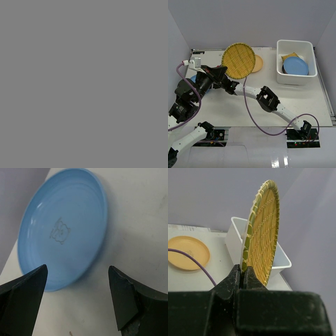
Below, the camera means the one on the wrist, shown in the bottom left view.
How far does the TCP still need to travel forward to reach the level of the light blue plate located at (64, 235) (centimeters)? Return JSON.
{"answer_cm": 8.8}
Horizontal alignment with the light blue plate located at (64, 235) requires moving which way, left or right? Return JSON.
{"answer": "left"}
